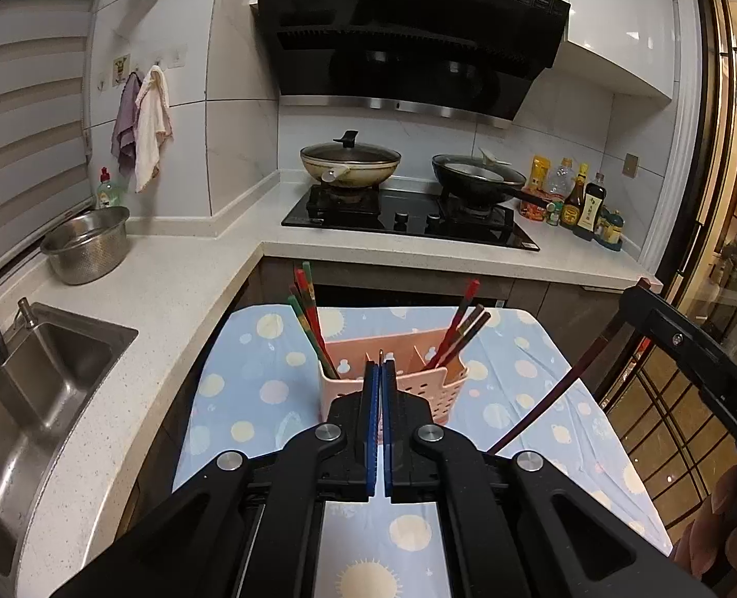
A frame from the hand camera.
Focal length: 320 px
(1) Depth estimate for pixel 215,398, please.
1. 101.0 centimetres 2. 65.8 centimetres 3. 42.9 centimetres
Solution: 3
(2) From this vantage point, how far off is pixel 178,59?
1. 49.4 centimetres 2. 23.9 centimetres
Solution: 1
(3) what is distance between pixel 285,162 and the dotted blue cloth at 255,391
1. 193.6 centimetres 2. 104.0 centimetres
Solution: 2
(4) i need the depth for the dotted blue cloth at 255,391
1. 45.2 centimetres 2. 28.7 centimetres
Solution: 1
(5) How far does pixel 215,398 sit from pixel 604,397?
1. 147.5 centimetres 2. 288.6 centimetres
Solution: 1
